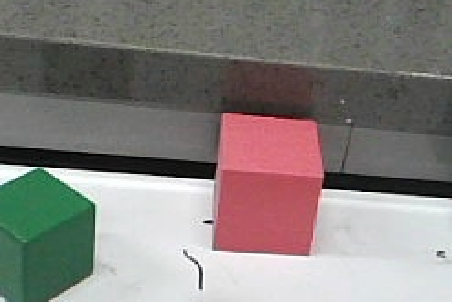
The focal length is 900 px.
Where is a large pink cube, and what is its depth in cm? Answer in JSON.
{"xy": [269, 176], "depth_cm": 51.3}
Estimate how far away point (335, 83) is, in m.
0.565
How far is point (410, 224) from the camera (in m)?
0.587
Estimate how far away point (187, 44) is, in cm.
56.1
